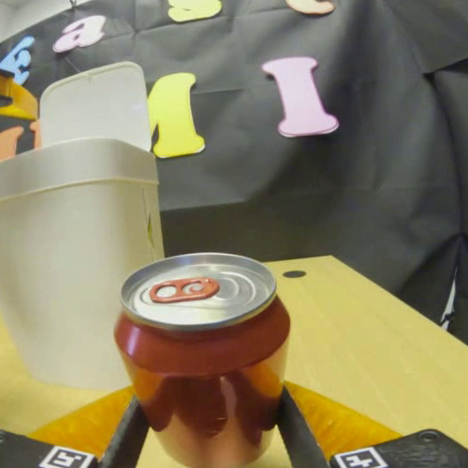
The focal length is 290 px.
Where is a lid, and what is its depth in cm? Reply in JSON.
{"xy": [195, 292], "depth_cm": 9.2}
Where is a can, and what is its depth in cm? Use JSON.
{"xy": [202, 327], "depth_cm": 7.8}
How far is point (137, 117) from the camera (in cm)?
38.5
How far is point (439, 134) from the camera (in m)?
0.59
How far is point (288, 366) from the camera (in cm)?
30.3
